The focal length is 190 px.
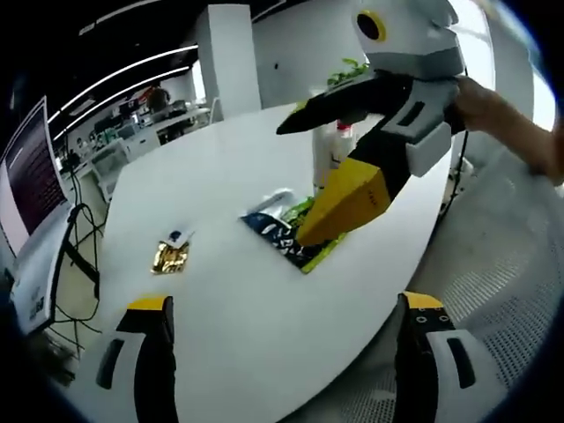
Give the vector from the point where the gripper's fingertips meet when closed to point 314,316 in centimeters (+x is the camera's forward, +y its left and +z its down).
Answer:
(5.0, -3.2, 6.2)

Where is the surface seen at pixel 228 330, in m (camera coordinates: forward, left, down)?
(0.166, 0.063, 0.131)

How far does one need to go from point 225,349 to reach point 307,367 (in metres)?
0.09

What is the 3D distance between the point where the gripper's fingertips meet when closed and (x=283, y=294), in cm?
8.7

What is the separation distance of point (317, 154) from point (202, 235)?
0.726 ft

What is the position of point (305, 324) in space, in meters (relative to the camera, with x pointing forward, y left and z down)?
(0.168, -0.020, 0.118)

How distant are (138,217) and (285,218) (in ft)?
1.16

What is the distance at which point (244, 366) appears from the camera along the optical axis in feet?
0.44

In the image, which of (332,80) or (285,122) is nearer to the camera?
(285,122)

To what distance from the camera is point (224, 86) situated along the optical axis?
2.23m

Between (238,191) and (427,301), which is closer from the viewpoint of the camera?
(427,301)

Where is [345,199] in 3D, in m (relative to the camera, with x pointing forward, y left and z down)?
(0.075, -0.025, -0.005)

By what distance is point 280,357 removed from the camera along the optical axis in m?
0.14

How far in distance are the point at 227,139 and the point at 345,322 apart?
71.3 centimetres

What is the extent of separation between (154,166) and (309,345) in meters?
0.77

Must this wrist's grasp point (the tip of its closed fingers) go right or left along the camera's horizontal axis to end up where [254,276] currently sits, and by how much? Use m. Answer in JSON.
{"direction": "left", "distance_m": 0.037}

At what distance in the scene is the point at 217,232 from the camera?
0.941 ft

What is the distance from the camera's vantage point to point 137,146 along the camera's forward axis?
153.3 cm

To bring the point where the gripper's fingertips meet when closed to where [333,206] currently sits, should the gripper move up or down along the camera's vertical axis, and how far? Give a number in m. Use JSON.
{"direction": "up", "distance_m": 0.052}

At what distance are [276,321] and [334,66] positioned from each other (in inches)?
117.79

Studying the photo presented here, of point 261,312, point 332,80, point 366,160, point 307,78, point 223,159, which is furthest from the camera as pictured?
point 307,78

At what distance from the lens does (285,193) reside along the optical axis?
0.35 metres

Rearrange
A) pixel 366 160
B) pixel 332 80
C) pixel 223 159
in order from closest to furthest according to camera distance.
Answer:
pixel 366 160, pixel 223 159, pixel 332 80

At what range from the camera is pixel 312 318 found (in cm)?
17.3

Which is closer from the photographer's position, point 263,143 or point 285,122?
point 285,122

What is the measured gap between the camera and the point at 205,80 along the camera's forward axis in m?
2.29

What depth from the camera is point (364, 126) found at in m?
0.69
